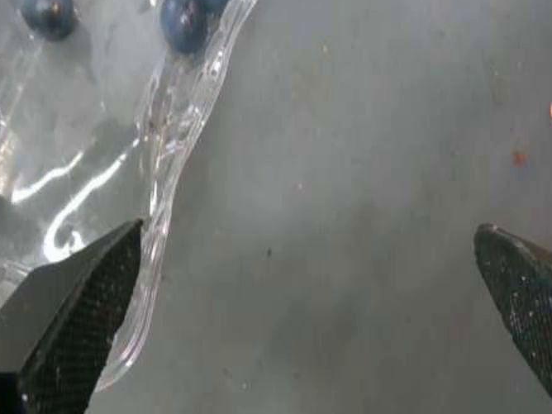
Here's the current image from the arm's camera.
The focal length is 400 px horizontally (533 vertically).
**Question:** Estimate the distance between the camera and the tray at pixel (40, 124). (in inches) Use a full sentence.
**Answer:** The tray at pixel (40, 124) appears at a camera distance of 6.3 inches.

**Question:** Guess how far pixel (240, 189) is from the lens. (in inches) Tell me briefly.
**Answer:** The camera sees pixel (240, 189) at a depth of 6.8 inches.

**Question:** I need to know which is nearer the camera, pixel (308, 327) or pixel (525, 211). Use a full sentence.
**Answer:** Of pixel (308, 327) and pixel (525, 211), the one in front from the camera's view is pixel (308, 327).

